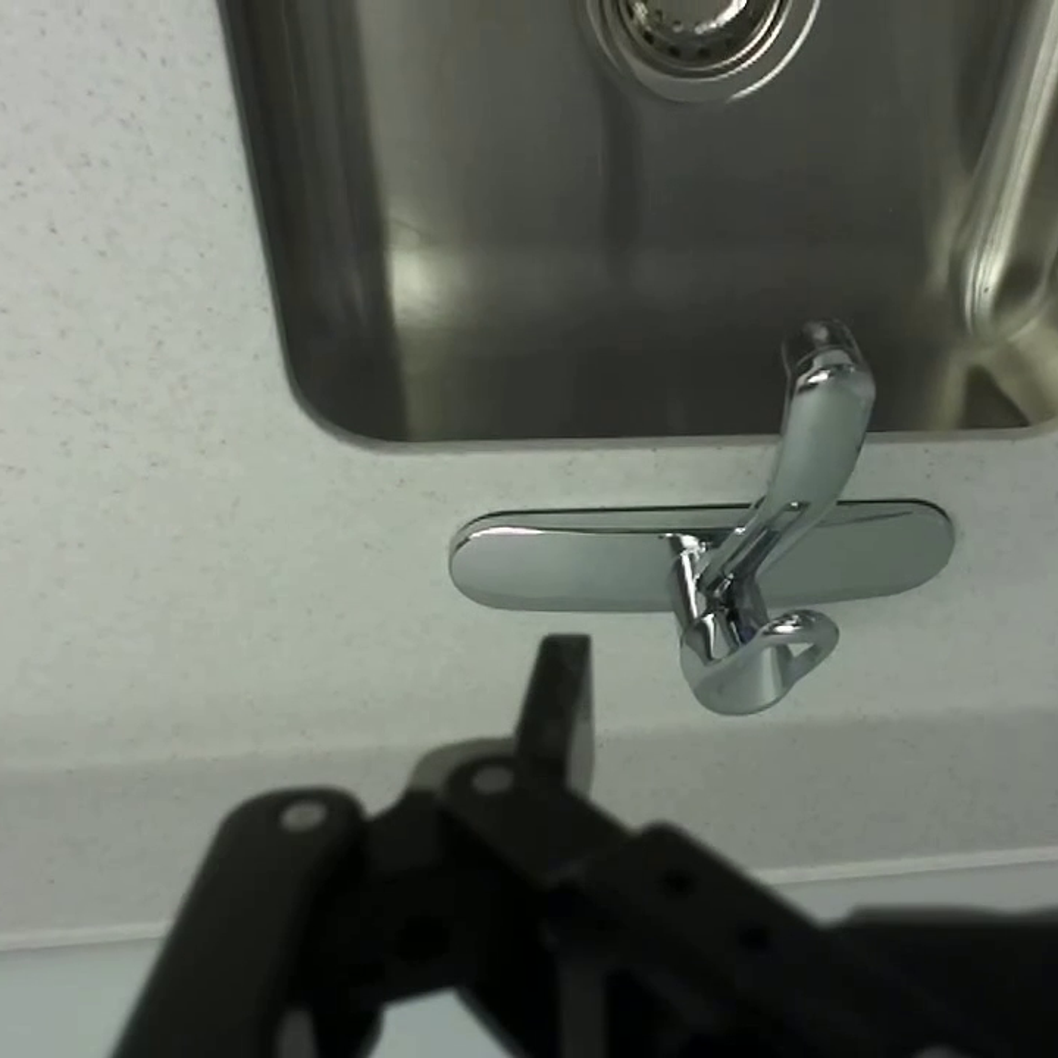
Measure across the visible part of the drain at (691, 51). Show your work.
Real span ~ 9.8 cm
Opposite edges: (603, 51), (795, 51)
Apparent span = 795 - 603 = 192 px
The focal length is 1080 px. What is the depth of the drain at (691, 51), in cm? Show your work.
Distance from the camera = focal length * real span / apparent span = 1080 * 9.8 / 192 = 55.1 cm
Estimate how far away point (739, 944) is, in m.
0.085
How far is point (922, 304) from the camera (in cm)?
62.5
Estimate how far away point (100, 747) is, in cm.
58.3
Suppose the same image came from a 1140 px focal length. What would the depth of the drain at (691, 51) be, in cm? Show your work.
Distance from the camera = focal length * real span / apparent span = 1140 * 9.8 / 192 = 58.2 cm
